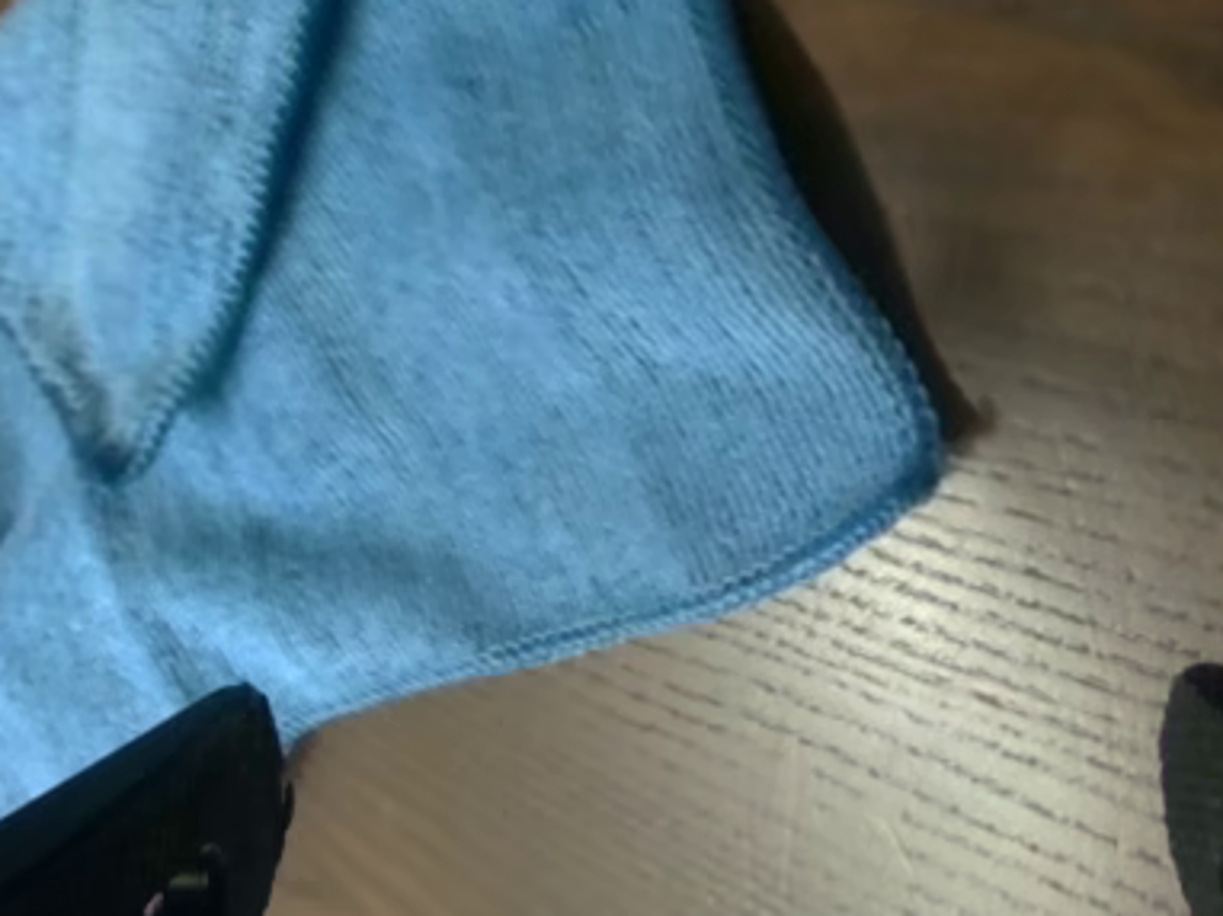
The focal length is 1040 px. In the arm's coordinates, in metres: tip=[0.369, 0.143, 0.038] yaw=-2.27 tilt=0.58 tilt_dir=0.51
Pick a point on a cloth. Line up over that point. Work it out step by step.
Cloth: pixel (421, 385)
Spot straight below the gripper: (901, 569)
Offset right in the image ≈ -0.083 m
Offset up in the image ≈ 0.014 m
Image right, in the arm's axes = (cos(yaw), sin(yaw)) = (cos(-2.27), sin(-2.27)) = (-0.644, -0.765)
Image up, in the arm's axes = (-sin(yaw), cos(yaw)) = (0.765, -0.644)
Move = offset right * image right + offset up * image up = -0.083 * (-0.644, -0.765) + 0.014 * (0.765, -0.644) = (0.064, 0.054) m
Target = tip + move = (0.369, 0.143) + (0.064, 0.054) = (0.433, 0.197) m
Distance to move = sqrt(0.064^2 + 0.054^2) = 0.084 m
Lined up already (within 0.02 m)? 0.084 >= 0.02, so no
